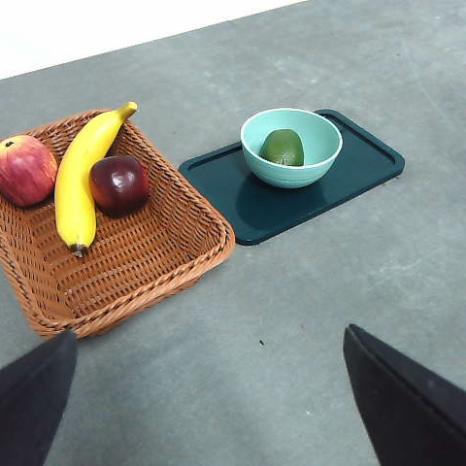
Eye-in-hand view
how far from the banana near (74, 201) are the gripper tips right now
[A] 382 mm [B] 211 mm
A
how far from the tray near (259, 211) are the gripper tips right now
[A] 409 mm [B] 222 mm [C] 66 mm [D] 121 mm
A
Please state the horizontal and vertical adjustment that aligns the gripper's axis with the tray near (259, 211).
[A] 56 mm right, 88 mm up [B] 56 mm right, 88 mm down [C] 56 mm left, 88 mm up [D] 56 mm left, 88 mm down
B
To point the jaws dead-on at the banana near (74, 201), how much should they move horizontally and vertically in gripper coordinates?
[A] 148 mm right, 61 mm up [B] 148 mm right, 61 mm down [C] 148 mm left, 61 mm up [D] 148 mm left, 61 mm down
D
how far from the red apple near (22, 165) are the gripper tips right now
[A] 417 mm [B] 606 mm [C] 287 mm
A
